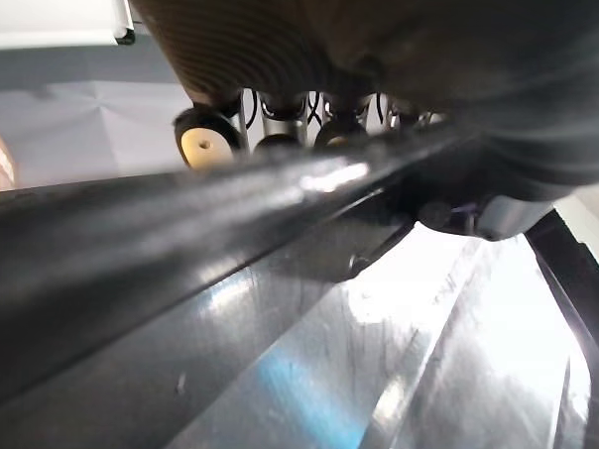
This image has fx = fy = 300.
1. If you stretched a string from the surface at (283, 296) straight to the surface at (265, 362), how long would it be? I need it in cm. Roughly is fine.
~2 centimeters
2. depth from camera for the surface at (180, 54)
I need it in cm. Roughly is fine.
~7 centimeters
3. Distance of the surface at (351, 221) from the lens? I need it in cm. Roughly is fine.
~8 centimeters
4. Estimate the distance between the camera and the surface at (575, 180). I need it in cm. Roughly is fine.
~6 centimeters
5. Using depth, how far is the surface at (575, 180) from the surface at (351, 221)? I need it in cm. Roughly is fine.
~5 centimeters
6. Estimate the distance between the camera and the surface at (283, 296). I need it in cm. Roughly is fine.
~7 centimeters
